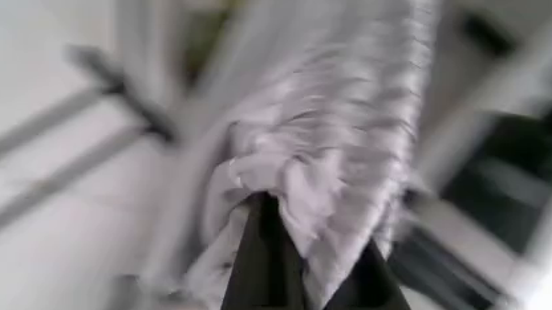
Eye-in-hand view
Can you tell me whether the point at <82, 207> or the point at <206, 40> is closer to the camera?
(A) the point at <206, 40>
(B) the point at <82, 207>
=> (A)
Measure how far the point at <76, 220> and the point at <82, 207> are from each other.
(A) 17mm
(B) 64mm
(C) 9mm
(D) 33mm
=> (D)
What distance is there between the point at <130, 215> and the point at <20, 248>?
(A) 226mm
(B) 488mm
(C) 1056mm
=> (A)
